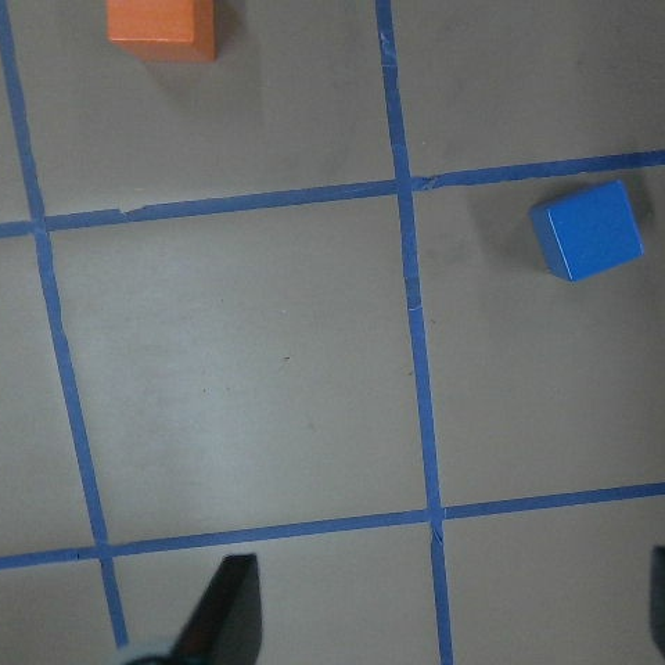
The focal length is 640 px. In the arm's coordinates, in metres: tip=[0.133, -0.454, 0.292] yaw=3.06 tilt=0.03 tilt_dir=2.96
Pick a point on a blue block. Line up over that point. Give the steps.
Blue block: at (586, 232)
Where the gripper would land: (408, 366)
Error right in the image ≈ 0.109 m
Error up in the image ≈ 0.089 m
Image right, in the arm's axes = (cos(yaw), sin(yaw)) = (cos(3.06), sin(3.06)) = (-0.997, 0.082)
Image up, in the arm's axes = (-sin(yaw), cos(yaw)) = (-0.082, -0.997)
Move = error right × image right + error up × image up = 0.109 × (-0.997, 0.082) + 0.089 × (-0.082, -0.997) = (-0.116, -0.080) m
Target = tip + move = (0.133, -0.454) + (-0.116, -0.080) = (0.017, -0.534) m
Distance to move = √((-0.116)² + (-0.080)²) = 0.141 m
Lined up already (within 0.02 m)? 0.141 ≥ 0.02, so no
